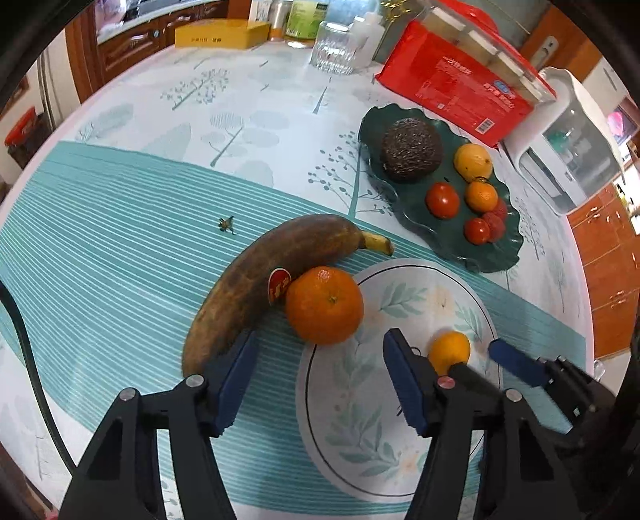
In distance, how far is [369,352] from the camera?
0.161m

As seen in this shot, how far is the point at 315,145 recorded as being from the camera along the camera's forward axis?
22.3 cm

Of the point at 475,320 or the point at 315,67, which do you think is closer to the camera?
the point at 475,320

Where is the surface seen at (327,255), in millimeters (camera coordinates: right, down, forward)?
(5, -10, 147)

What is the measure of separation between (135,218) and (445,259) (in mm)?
273

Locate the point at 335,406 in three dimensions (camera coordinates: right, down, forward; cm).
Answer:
(1.1, 8.7, 14.1)

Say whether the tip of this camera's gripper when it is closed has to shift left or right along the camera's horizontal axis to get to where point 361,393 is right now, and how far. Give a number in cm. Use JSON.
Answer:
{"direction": "right", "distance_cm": 2.9}

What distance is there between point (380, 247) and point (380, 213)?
0.188ft

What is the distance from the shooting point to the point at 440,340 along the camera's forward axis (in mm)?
160

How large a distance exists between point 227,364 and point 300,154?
0.195m

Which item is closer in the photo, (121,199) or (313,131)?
(121,199)

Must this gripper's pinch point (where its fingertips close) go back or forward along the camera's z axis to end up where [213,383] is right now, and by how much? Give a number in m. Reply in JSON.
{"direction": "back", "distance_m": 0.059}

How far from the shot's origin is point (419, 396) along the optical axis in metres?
0.069

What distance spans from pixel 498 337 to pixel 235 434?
25.0 cm

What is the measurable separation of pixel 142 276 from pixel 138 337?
4.2cm

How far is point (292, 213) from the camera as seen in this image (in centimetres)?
18.6

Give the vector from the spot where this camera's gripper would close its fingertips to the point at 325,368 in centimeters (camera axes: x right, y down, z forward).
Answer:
(0.5, 2.8, 1.9)

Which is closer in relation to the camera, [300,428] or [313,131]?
[300,428]

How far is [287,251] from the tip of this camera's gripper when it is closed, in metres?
0.049

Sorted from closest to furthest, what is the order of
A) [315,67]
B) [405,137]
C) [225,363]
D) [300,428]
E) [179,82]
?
[225,363]
[300,428]
[405,137]
[179,82]
[315,67]

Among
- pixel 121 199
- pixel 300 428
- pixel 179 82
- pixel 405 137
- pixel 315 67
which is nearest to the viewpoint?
pixel 300 428

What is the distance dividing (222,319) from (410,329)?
13.3 centimetres

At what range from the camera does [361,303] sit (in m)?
0.140

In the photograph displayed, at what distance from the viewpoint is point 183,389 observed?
66 mm

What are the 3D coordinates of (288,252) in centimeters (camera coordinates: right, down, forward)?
(-1.7, -1.0, 13.6)

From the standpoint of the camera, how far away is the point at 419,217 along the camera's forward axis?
0.205 meters

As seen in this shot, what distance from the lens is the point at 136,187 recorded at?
159 millimetres
